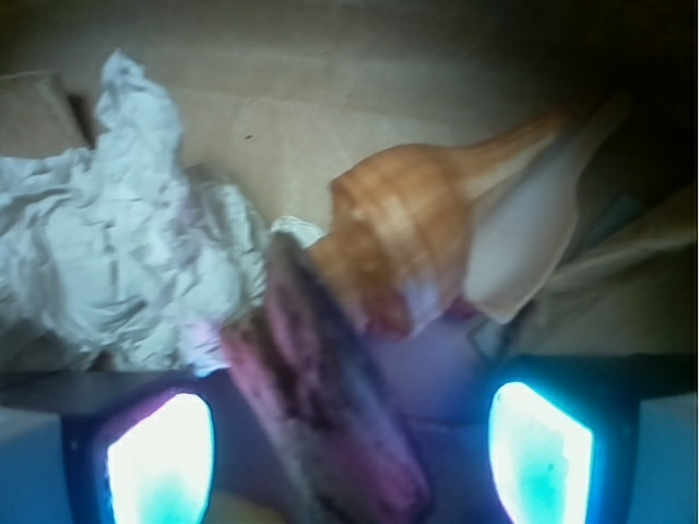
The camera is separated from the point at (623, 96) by 66 millimeters.
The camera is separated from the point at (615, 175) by 68 millimeters.
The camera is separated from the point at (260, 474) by 74 millimeters.
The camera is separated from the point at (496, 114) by 72 millimeters.
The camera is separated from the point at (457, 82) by 73 millimeters.
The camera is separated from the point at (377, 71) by 75 millimeters.
